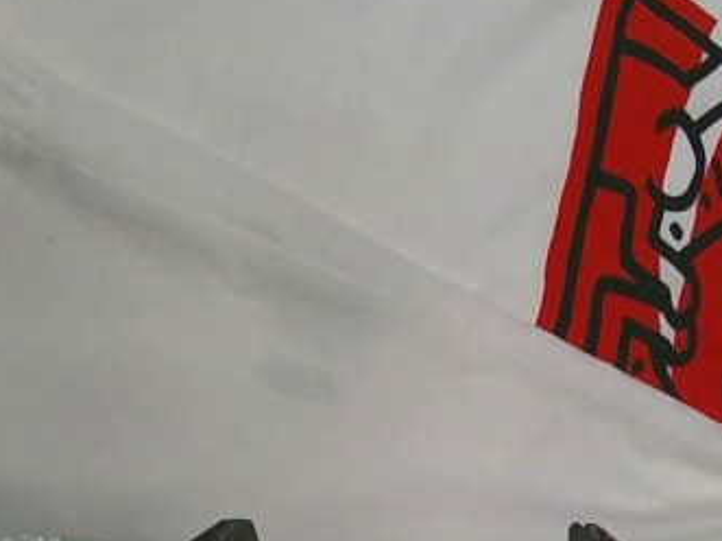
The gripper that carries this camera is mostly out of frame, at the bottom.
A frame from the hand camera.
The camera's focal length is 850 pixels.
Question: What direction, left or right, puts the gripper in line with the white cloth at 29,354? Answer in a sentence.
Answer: To center on the white cloth at 29,354, the arm must translate left.

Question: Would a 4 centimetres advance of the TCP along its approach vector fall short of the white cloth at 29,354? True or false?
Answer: True.

